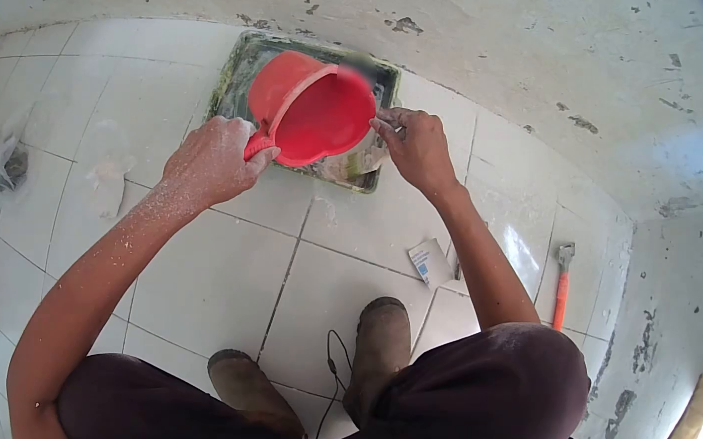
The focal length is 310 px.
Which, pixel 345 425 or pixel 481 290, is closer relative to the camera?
pixel 481 290

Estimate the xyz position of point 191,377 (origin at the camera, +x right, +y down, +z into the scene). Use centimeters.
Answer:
(-32.3, 33.6, 51.5)

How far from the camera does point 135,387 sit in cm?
20.6

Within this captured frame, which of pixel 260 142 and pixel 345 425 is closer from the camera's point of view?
pixel 260 142

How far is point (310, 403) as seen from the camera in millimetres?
512

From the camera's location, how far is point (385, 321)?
52.2 cm

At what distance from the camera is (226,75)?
51.8cm

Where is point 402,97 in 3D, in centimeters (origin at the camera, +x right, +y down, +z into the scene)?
(12.1, -27.1, 64.0)

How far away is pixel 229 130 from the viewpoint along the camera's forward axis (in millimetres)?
275

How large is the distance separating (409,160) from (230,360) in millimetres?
459

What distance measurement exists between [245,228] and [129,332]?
0.361 metres

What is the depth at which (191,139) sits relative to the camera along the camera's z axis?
11.03 inches

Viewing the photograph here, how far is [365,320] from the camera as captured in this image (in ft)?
1.808

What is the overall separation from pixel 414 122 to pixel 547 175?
566 mm

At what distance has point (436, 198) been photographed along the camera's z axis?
0.356 metres

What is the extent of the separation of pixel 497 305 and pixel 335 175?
1.228 feet

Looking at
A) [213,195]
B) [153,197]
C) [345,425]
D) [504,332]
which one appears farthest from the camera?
[345,425]

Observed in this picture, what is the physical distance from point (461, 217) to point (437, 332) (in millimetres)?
358

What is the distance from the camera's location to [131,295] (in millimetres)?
510

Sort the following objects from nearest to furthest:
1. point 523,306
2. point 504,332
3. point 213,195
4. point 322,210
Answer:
point 504,332
point 213,195
point 523,306
point 322,210

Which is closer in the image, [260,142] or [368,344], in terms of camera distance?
[260,142]

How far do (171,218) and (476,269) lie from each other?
34.0cm

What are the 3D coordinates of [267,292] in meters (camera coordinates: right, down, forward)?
(-0.161, 0.143, 0.566)
